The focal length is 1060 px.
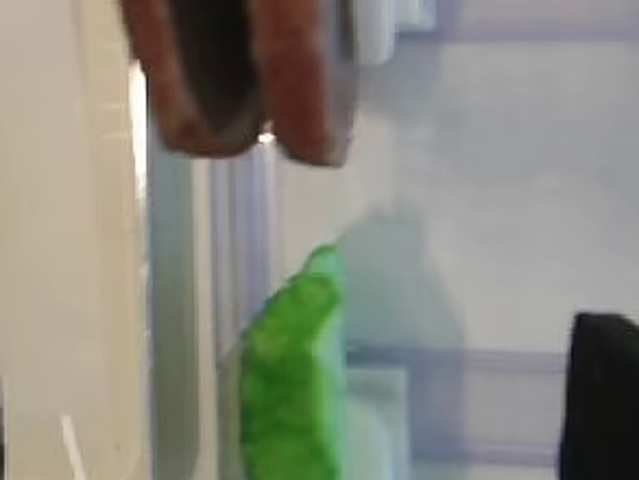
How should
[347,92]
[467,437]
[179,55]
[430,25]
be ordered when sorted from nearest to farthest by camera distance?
[179,55] → [347,92] → [430,25] → [467,437]

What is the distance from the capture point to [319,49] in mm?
211

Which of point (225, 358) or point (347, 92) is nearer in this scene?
point (347, 92)

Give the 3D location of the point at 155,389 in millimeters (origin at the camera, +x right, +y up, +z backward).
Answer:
(-50, -45, -328)

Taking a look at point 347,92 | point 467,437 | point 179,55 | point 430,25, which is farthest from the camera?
point 467,437

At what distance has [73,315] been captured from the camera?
327 millimetres

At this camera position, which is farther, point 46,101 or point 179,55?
point 46,101

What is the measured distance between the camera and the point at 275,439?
0.312 metres

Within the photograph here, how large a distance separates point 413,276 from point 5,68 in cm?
13.6

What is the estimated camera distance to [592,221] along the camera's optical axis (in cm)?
30.5

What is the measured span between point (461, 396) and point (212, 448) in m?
0.077

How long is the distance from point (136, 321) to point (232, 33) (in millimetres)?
114

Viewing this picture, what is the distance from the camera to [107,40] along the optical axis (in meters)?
0.309

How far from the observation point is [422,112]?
304 mm

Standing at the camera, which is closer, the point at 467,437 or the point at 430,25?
the point at 430,25

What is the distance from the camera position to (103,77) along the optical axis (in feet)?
1.021

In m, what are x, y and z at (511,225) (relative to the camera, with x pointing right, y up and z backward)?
(0.055, 0.004, -0.308)

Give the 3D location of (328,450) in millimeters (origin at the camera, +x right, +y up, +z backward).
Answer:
(2, -46, -240)

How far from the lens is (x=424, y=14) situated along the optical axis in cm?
28.6

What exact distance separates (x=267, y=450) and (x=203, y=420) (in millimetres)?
26

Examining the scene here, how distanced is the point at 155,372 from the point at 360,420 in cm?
8.2

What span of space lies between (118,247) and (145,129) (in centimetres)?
3.7

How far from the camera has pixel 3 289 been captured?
1.076ft
